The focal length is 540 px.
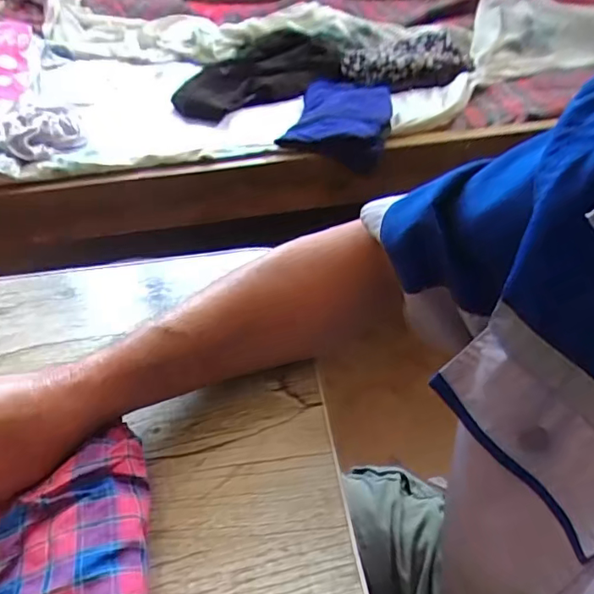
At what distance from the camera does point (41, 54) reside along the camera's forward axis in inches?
57.80

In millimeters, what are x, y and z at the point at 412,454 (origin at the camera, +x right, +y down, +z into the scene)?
(236, 323, 1110)

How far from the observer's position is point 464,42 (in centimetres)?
128.0

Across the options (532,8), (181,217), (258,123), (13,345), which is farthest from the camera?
(532,8)

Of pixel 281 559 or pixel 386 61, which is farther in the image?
pixel 386 61

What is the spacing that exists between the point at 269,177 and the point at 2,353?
2.231ft

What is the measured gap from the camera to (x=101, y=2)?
171.0cm

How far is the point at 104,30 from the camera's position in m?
1.594

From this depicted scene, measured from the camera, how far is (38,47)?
4.839 feet

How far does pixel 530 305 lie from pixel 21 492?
297 mm

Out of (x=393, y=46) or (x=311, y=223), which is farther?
(x=393, y=46)

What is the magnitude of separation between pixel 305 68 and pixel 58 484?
1.156 meters

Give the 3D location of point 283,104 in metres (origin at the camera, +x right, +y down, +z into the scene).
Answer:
(-0.029, -0.429, 1.208)

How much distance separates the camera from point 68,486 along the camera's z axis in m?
0.295

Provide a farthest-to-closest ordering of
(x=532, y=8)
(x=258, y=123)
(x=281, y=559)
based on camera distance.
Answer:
(x=532, y=8) > (x=258, y=123) > (x=281, y=559)

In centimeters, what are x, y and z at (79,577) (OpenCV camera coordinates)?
(-10.6, 13.7, 26.4)

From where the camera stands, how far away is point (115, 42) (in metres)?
1.526

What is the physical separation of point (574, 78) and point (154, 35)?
1.096 metres

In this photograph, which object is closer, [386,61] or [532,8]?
[386,61]

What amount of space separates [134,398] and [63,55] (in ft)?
4.821

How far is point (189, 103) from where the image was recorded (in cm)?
113.6

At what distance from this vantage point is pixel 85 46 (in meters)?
1.555

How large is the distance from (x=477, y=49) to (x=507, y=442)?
1209 mm
